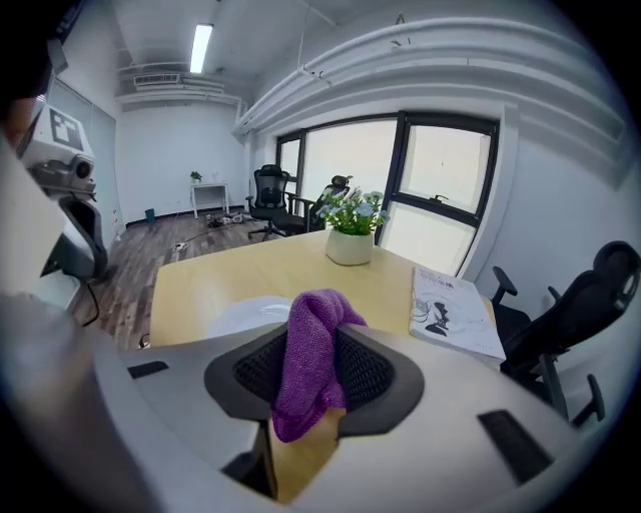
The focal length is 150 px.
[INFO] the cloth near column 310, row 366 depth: 0.08 meters
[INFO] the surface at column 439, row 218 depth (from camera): 1.20 meters
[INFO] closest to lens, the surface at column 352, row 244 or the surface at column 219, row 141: The surface at column 352, row 244
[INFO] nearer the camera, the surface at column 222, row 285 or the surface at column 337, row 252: The surface at column 222, row 285
